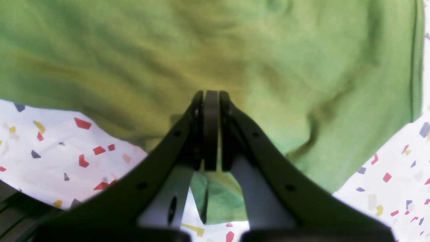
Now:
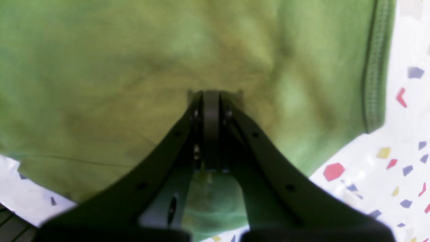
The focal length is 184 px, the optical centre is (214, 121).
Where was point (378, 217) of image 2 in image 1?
[332, 183]
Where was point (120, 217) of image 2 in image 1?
on the gripper
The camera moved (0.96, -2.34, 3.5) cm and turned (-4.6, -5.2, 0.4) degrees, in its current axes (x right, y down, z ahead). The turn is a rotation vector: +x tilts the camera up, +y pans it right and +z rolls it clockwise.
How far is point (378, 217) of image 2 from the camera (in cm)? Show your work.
Match in image 1: (332, 183)
Lens distortion: small
With the camera's turn undone = (332, 183) rotated by (4.6, 5.2, -0.4) degrees = (354, 169)
Parallax in y = 169 - 217 = -48 px
Pixels from centre = 169 - 121 = 48 px
Depth = (focal length * move down - pixels from centre * move ahead) / parallax = (184 * (-2.34) - 48 * 3.5) / (-48) = (-430.56 - 168) / (-48) = -598.56 / (-48) = 12.5 cm
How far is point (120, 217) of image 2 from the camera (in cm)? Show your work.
Match in image 1: it moves with the camera, so can't triangulate
Depth: about 4.7 cm
